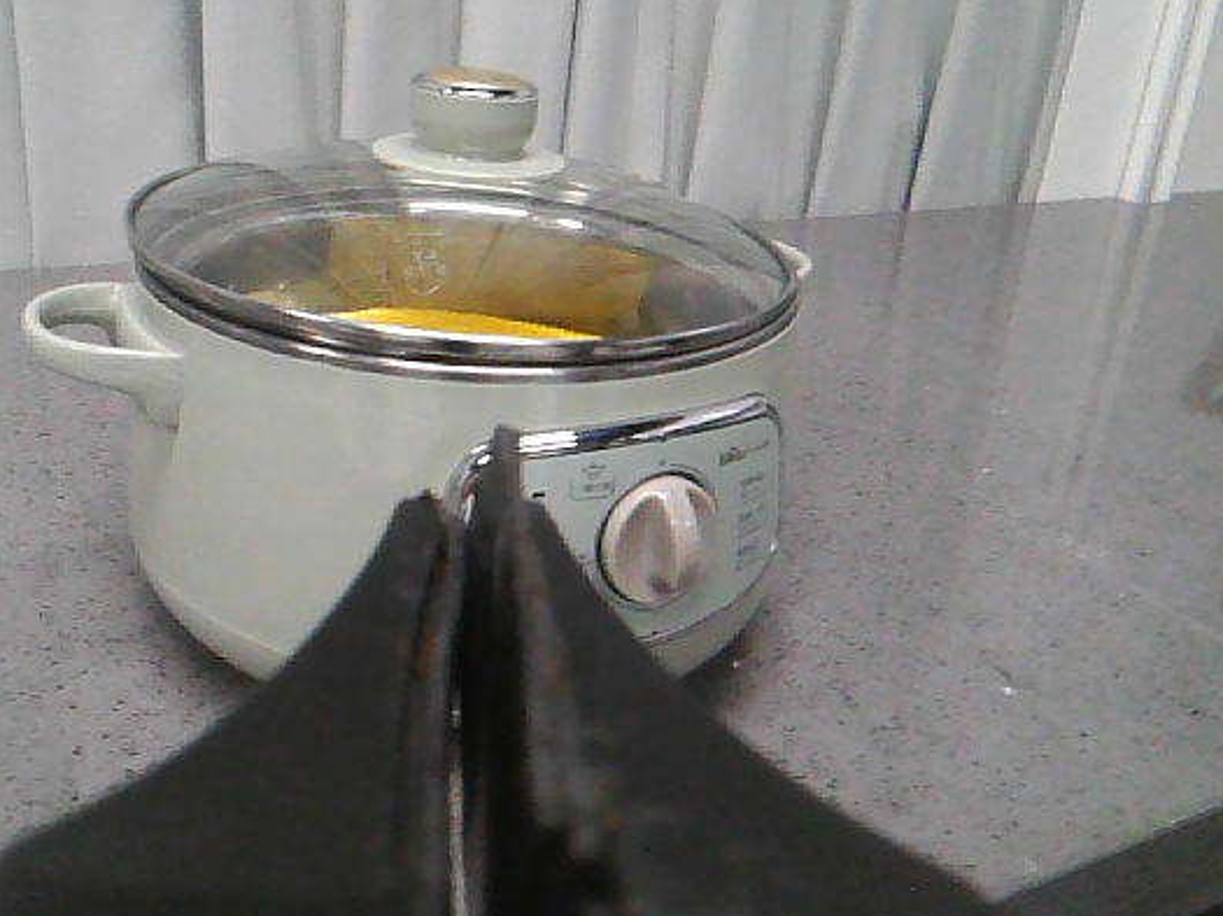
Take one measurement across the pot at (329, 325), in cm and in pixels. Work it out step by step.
Real size ~ 21.8 cm
Edge pixels: (73, 376), (779, 368)
Apparent size = sqrt((779 - 73)**2 + (376 - 368)**2) = 706 px
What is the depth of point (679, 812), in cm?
6.3
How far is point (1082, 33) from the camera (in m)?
1.124
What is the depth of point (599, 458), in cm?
31.9
